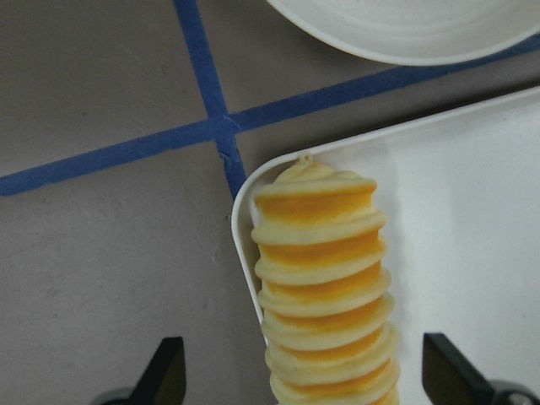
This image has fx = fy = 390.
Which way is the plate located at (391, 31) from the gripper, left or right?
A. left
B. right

B

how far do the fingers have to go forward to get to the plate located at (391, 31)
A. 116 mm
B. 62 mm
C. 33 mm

C

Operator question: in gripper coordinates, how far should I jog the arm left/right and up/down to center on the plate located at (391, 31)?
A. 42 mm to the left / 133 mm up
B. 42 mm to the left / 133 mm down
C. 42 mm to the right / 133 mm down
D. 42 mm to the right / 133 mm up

D

